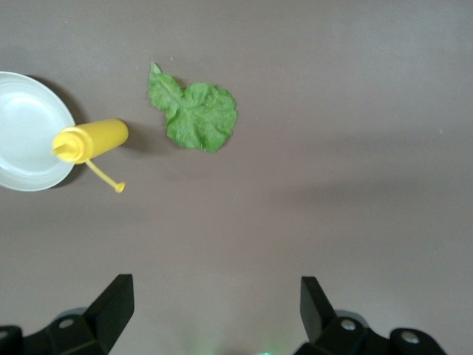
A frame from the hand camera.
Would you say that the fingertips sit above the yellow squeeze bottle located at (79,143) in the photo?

No.

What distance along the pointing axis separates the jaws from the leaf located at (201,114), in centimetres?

Approx. 33.4 cm.

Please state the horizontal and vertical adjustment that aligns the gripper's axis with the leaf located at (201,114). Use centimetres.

Move the gripper 4.8 cm to the left and 13.0 cm up.

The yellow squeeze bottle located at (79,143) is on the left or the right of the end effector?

Pretty sure it's left.

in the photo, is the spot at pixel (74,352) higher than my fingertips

No.

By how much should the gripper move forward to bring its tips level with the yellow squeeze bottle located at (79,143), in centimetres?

Roughly 20.2 cm ahead of the tips.

